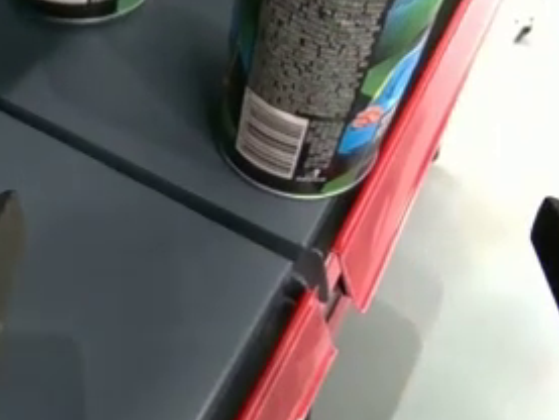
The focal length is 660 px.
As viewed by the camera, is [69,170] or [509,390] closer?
[69,170]

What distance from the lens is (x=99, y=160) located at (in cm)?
26.2

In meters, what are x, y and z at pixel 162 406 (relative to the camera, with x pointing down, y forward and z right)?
(0.063, 0.208, -0.038)

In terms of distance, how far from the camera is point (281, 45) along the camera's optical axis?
0.199 m

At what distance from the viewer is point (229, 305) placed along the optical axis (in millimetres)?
231

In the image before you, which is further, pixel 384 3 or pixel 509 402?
pixel 509 402

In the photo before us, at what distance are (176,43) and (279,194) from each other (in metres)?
0.091

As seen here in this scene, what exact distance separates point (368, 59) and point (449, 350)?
3.365ft

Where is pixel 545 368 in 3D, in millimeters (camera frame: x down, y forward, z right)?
(266, 1122, 441)

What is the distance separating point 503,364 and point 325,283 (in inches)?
38.32

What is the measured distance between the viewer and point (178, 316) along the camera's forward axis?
0.743 ft

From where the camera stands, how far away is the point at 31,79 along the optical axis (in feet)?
0.904

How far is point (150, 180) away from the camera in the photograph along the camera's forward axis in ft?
0.845

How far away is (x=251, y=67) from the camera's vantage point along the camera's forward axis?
0.216 m

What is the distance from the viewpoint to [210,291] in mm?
233

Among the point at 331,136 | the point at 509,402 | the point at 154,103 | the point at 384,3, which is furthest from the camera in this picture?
the point at 509,402

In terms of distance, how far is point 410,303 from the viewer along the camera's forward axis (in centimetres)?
120.9

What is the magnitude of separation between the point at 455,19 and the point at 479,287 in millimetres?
963

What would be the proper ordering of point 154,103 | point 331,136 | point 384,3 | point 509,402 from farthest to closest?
1. point 509,402
2. point 154,103
3. point 331,136
4. point 384,3

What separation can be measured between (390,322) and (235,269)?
997 millimetres

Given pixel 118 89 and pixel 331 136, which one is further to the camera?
pixel 118 89

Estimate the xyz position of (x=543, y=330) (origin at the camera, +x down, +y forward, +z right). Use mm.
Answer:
(210, 1167, 453)

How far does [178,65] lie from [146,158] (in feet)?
0.170
